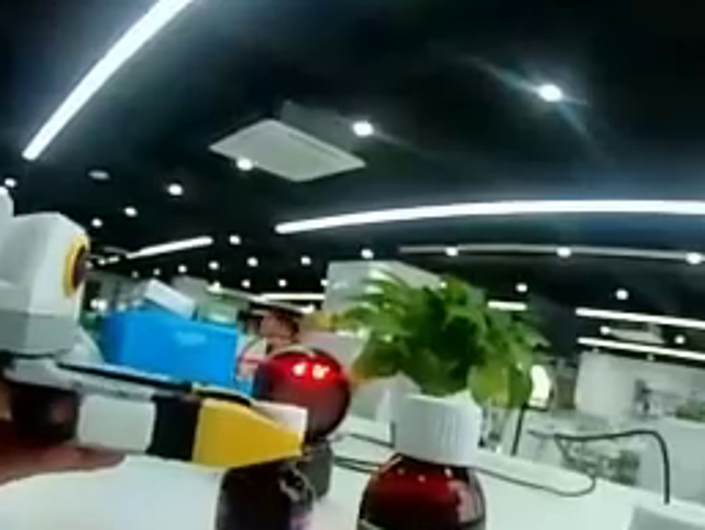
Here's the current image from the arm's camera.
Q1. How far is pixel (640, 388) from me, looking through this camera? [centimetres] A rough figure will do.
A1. I'd estimate 436 cm.

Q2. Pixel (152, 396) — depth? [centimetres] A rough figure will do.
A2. I'd say 23 cm.

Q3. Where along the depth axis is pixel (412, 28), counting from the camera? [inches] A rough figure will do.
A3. The camera is 120 in from pixel (412, 28).

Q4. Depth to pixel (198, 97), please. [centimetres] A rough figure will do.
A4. 405 cm, roughly.

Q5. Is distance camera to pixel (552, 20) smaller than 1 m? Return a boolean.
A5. False

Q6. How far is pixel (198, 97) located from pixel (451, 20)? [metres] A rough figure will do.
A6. It comes to 1.96 m.

